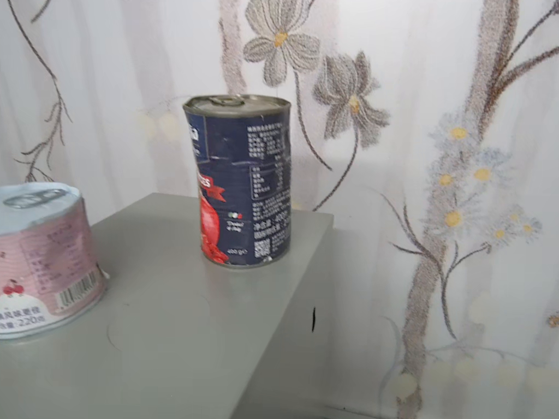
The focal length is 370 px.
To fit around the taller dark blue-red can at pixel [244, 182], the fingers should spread seven centimetres.
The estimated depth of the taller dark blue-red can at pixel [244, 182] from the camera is twenty-five centimetres.
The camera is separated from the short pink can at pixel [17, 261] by twenty centimetres.
